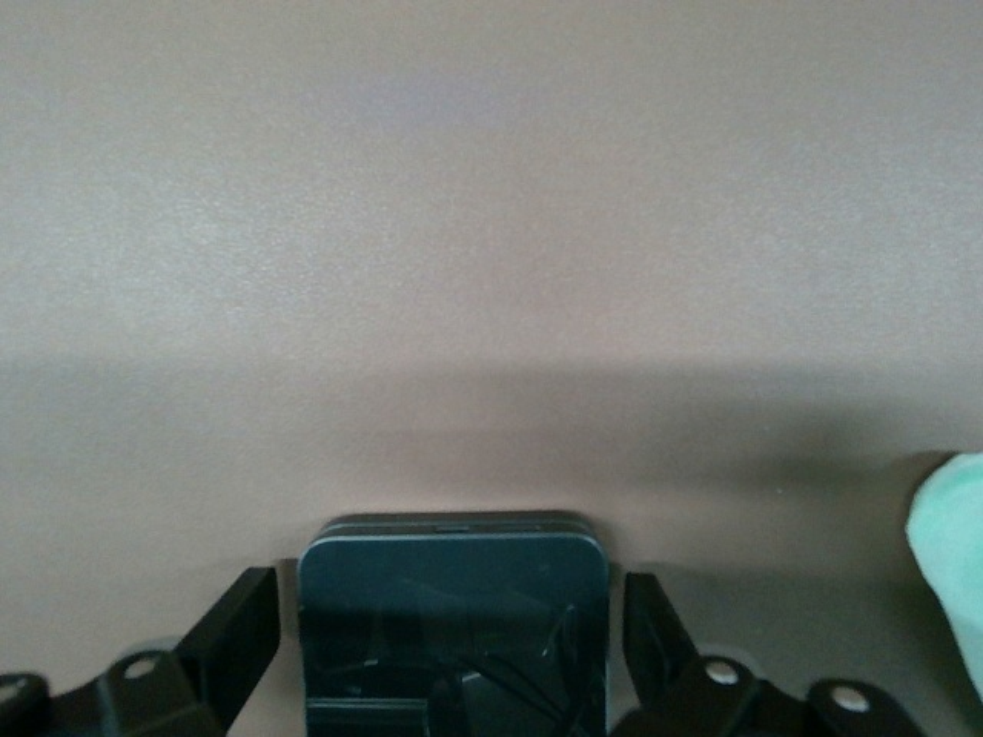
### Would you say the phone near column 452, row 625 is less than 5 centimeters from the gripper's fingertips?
yes

